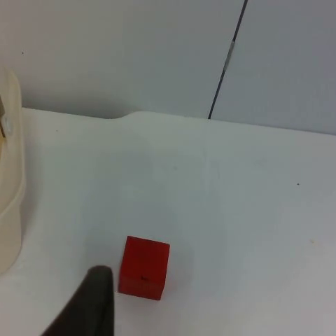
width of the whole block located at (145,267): 4.9 centimeters
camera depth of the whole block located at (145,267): 46.4 centimeters
